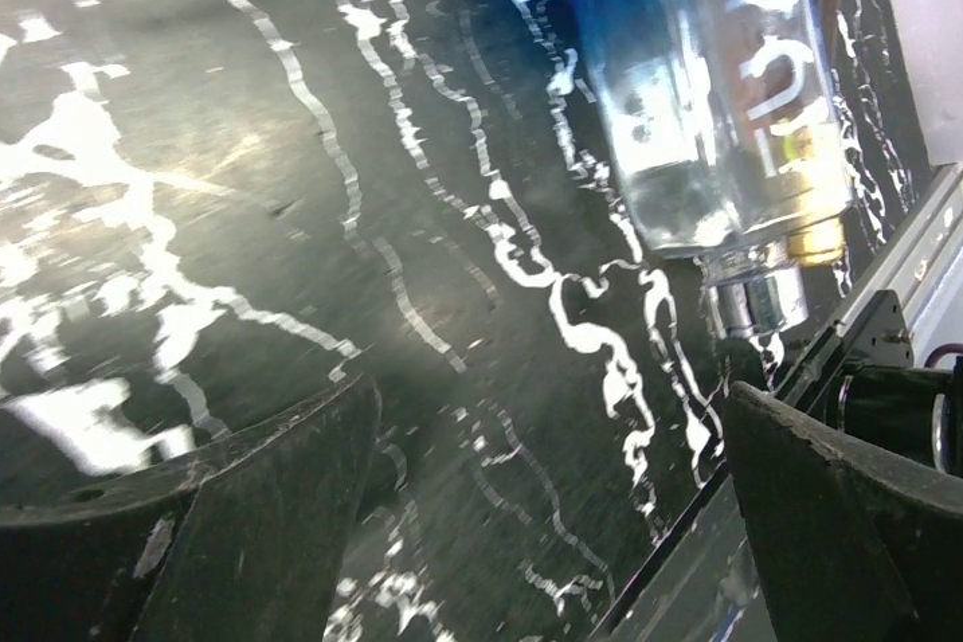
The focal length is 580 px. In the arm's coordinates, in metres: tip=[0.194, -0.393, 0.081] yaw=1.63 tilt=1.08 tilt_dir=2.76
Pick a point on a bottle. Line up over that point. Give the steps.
Bottle: at (709, 70)
Going straight down, the gripper lands at: (430, 384)
Offset right in the picture ≈ 0.055 m
Offset up in the picture ≈ 0.098 m
Picture right, in the arm's axes = (cos(yaw), sin(yaw)) = (cos(1.63), sin(1.63)) = (-0.059, 0.998)
Picture up, in the arm's axes = (-sin(yaw), cos(yaw)) = (-0.998, -0.059)
Move = offset right × picture right + offset up × picture up = 0.055 × (-0.059, 0.998) + 0.098 × (-0.998, -0.059) = (-0.101, 0.049) m
New position = tip + move = (0.194, -0.393) + (-0.101, 0.049) = (0.093, -0.344) m
Length of the move = √((-0.101)² + 0.049²) = 0.112 m
Lined up before the move (within 0.02 m)? 0.112 ≥ 0.02, so no
